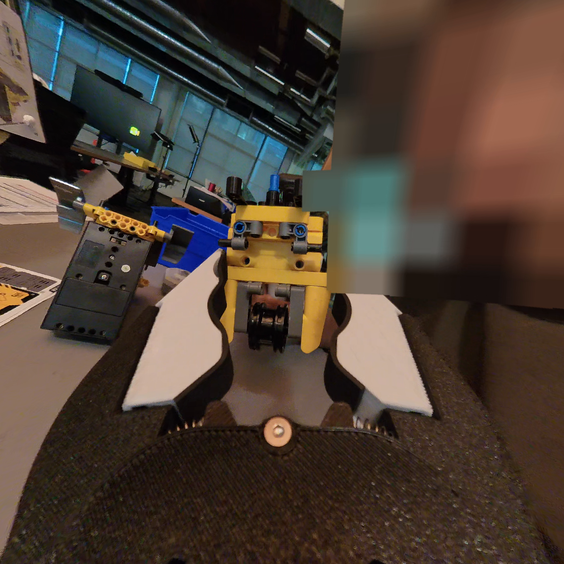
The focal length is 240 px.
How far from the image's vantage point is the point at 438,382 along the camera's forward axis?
0.218 feet

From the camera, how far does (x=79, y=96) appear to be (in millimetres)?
3959

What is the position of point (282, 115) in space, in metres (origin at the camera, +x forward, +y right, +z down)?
(4.667, 0.003, -3.276)

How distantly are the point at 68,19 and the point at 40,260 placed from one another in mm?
7356

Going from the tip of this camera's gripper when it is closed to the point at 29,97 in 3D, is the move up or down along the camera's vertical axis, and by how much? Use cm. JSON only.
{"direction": "up", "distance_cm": 20.4}

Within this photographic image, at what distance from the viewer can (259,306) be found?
0.14 meters

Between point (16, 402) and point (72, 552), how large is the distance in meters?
0.20

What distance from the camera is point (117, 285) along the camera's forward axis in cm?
23.1

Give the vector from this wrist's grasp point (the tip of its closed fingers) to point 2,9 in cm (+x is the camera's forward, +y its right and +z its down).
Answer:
(9.5, -29.3, -27.1)

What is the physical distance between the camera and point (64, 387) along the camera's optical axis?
0.600 feet

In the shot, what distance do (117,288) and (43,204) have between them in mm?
454

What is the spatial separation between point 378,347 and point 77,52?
7.87m

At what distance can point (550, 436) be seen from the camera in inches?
6.30

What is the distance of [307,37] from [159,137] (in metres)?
2.67

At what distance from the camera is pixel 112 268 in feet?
0.76

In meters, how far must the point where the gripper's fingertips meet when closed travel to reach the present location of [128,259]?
0.18

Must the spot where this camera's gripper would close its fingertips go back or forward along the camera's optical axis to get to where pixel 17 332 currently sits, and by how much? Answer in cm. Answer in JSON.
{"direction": "forward", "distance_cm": 5.5}

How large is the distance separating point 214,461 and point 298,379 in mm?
298

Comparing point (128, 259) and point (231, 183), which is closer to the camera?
point (231, 183)

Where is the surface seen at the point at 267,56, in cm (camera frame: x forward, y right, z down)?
(362.8, -22.7, -345.7)

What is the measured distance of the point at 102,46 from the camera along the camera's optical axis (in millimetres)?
4856

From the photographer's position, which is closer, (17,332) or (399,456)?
(399,456)

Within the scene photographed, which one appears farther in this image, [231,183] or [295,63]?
[295,63]

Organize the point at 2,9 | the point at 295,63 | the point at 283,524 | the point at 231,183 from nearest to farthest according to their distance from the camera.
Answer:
1. the point at 283,524
2. the point at 231,183
3. the point at 2,9
4. the point at 295,63

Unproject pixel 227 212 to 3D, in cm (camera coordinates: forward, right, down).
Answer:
(173.7, -39.8, -51.2)

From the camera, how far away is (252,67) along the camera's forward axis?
373.1cm

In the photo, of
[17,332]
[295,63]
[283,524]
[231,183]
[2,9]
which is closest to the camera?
[283,524]
